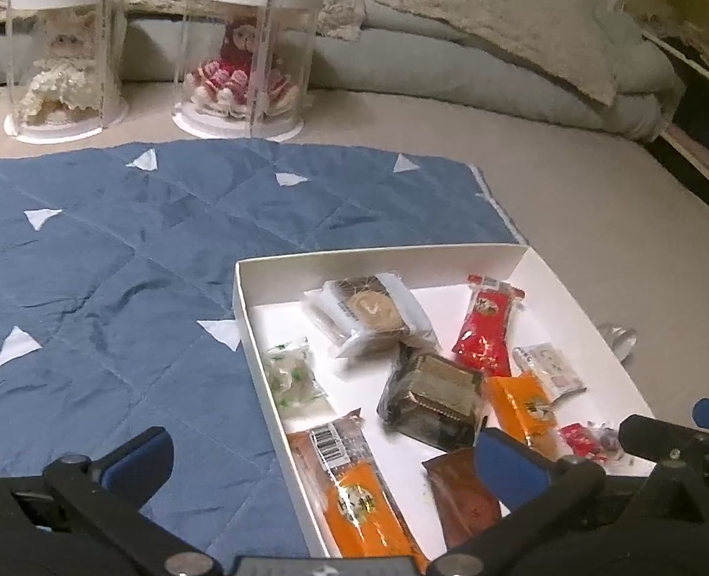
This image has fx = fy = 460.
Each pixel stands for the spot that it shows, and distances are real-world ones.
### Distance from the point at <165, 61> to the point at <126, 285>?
Roughly 513mm in a straight line.

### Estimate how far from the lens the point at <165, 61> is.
I'd estimate 665mm.

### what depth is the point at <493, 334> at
It's 390mm away.

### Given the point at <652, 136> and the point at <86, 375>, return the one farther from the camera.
The point at <652, 136> is further away.

